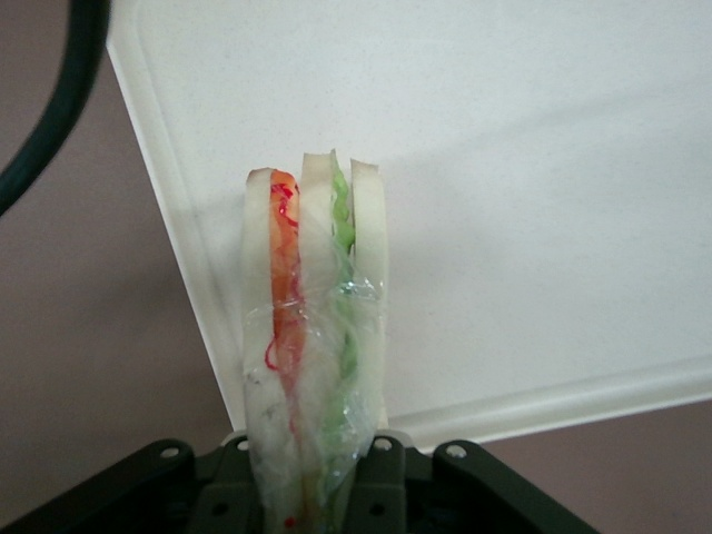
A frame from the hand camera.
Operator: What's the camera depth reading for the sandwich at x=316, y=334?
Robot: 4.6 inches
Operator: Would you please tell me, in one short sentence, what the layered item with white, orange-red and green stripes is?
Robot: It is a sandwich, partly covered in clear plastic wrap.
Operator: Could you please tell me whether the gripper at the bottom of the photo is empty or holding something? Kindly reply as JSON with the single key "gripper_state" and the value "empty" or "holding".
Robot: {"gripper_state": "holding"}
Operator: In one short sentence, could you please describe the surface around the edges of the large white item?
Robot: It is a plain, brownish-mauve surface.
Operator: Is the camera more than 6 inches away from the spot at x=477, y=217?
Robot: yes
